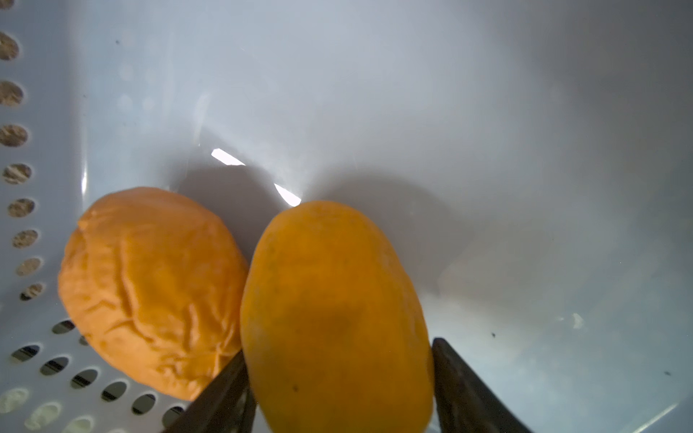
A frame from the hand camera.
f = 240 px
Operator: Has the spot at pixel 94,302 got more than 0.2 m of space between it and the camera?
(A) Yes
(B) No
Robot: B
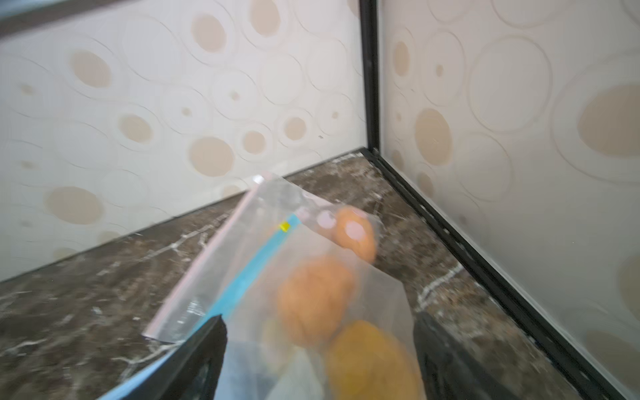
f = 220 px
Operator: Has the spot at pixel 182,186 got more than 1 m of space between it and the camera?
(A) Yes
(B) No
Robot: B
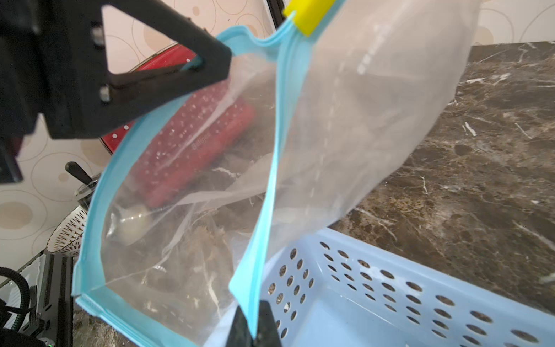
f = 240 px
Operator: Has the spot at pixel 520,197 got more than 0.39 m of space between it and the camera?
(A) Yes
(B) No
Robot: B
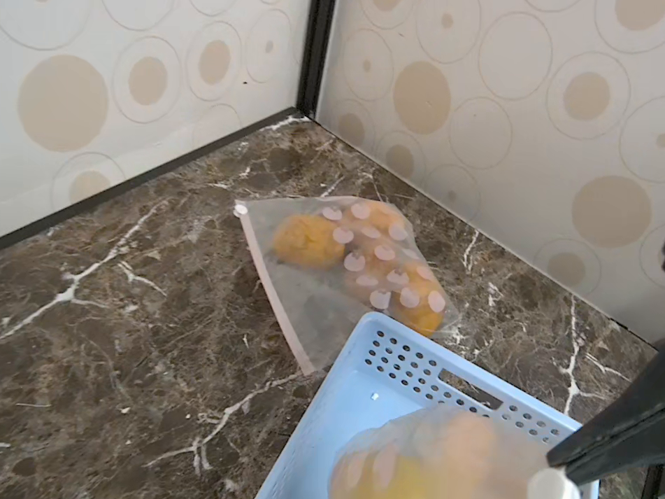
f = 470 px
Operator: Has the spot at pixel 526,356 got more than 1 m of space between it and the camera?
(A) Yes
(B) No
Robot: B
